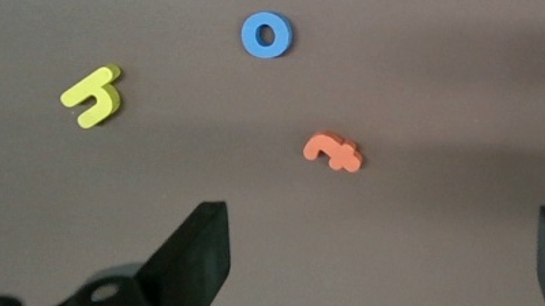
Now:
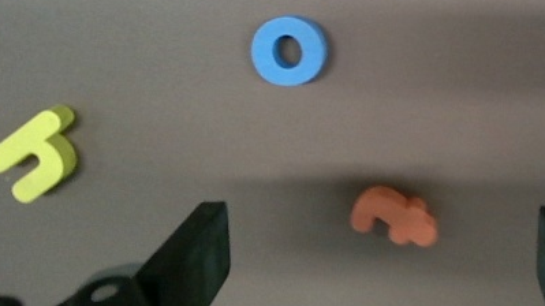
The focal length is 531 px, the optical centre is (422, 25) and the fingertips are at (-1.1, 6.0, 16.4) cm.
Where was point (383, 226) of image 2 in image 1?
[325, 156]
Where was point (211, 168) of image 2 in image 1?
[211, 113]
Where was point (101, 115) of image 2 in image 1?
[138, 72]
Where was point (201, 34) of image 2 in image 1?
[208, 21]
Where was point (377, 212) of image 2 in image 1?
[322, 146]
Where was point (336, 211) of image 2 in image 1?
[294, 144]
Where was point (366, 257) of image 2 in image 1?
[312, 177]
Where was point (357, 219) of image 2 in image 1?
[307, 150]
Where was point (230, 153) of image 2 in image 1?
[224, 103]
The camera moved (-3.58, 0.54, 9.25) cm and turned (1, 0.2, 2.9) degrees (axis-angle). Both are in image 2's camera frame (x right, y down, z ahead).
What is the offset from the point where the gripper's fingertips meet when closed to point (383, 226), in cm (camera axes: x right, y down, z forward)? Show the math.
Match in image 1: (325, 156)
Lens distortion: small
With the camera's turn undone = (325, 156) rotated by (-1, -0.2, -2.9) degrees = (330, 171)
Shift in y = 171 - 226 = -55 px
Pixels from centre = 171 - 25 = 146 px
Depth = (focal length * move down - pixels from centre * move ahead) / shift = (531 * 0.54 - 146 * 9.25) / (-55) = (286.74 - 1350.5) / (-55) = -1063.76 / (-55) = 19.3 cm
Right of the camera = (x - centre x) * depth / focal length = (383 - 422) * 19.3 / 531 = -1.4 cm
Down from the camera = (y - centre y) * depth / focal length = (226 - 25) * 19.3 / 531 = 7.3 cm
From the fingertips = (right, down, depth) - fingertips = (-1.4, 7.3, 19.3) - (-1.1, 6.0, 16.4) = (-0.3, 1.3, 2.9) cm
If I closed now, would that point be between the fingertips? no
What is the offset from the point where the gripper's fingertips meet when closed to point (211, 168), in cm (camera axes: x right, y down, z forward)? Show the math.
Match in image 1: (211, 113)
Lens distortion: small
With the camera's turn undone = (211, 113) rotated by (-1, -0.2, -2.9) degrees = (213, 133)
Shift in y = 133 - 168 = -35 px
Pixels from centre = 133 - 25 = 108 px
Depth = (focal length * move down - pixels from centre * move ahead) / shift = (531 * 0.54 - 108 * 9.25) / (-35) = (286.74 - 999) / (-35) = -712.26 / (-35) = 20.4 cm
Right of the camera = (x - centre x) * depth / focal length = (211 - 422) * 20.4 / 531 = -8.1 cm
Down from the camera = (y - centre y) * depth / focal length = (168 - 25) * 20.4 / 531 = 5.5 cm
From the fingertips = (right, down, depth) - fingertips = (-8.1, 5.5, 20.4) - (-1.1, 6.0, 16.4) = (-7.0, -0.5, 4.0) cm
If I closed now, would that point be between the fingertips? no
